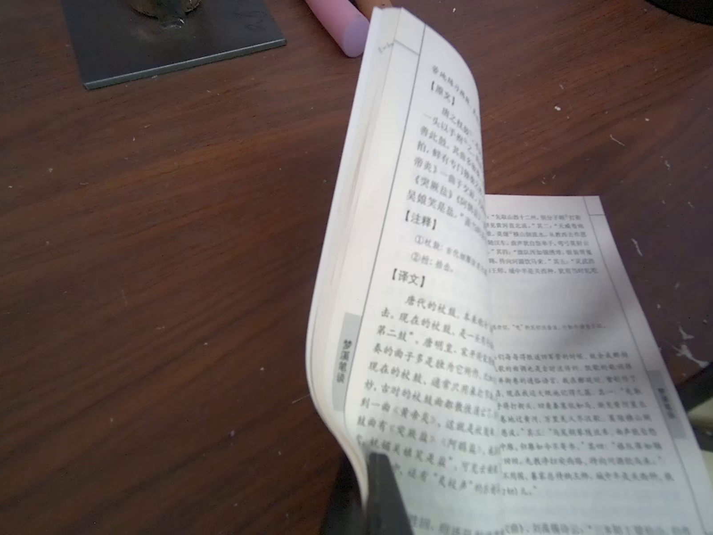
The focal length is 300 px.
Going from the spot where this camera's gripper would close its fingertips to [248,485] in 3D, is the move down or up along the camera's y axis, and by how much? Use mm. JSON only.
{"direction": "down", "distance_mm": 35}

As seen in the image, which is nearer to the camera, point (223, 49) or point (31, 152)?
point (31, 152)

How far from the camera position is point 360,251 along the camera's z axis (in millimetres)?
105

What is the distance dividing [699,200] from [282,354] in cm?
30.8

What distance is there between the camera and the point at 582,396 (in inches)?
5.91

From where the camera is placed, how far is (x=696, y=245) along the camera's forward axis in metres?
0.195

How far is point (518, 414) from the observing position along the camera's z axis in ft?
0.475

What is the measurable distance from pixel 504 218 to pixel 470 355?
0.393ft

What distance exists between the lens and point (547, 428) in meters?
0.143

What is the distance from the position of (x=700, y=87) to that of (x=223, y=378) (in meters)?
0.443

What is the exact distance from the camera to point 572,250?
0.186m

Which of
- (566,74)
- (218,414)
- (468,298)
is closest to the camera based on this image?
(468,298)

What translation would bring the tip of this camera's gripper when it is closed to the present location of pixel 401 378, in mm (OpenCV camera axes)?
(11, -21, 1)

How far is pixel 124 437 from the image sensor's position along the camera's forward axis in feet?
0.439

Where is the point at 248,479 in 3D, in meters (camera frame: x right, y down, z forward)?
(-0.047, 0.087, 0.130)

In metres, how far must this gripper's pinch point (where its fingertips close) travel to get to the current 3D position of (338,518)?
0.029

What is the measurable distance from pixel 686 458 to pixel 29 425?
311 mm

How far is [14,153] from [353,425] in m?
0.255

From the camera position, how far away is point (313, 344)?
9.5 cm

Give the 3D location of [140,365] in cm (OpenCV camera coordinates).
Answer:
(-10.4, 4.4, 14.6)

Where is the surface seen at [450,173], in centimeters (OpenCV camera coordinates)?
(3.8, -3.5, 12.1)

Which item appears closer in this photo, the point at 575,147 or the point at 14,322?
the point at 14,322

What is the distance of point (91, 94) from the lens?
0.698 ft

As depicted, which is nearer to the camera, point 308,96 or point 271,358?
point 271,358

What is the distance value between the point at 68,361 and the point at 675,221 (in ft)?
1.218

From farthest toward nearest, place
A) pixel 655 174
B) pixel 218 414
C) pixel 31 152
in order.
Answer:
pixel 655 174, pixel 31 152, pixel 218 414

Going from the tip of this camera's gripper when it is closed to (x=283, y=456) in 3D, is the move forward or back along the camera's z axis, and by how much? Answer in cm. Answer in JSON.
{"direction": "forward", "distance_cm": 4.0}
